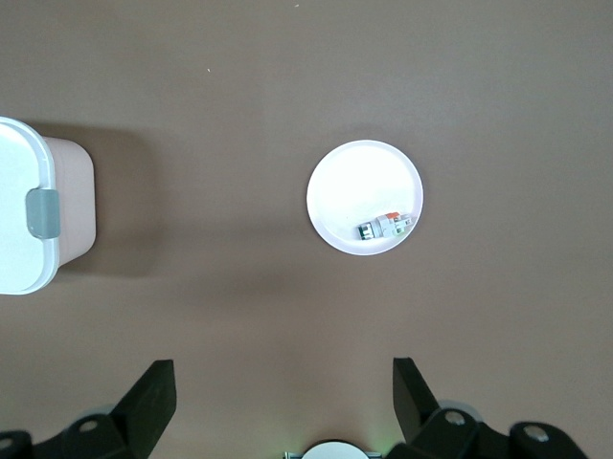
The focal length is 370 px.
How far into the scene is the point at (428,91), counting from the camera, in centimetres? 56.9 centimetres
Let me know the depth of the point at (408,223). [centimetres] 58.3 centimetres
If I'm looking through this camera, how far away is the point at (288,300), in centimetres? 64.4 centimetres
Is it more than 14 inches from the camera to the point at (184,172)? yes
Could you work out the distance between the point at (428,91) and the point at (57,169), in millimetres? 547 millimetres
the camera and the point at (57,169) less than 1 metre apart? yes
